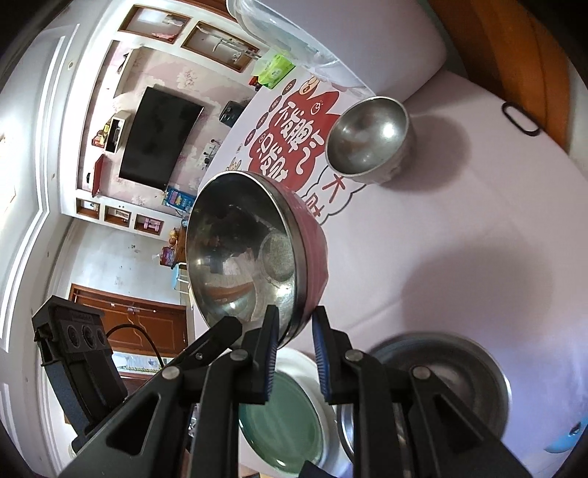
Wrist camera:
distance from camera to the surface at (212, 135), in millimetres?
1929mm.
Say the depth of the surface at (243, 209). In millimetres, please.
158mm.
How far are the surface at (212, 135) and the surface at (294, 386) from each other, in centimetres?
231.7cm.
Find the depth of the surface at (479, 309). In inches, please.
5.4in.
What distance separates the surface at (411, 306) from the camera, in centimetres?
18.8cm.
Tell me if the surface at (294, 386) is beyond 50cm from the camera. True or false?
False.
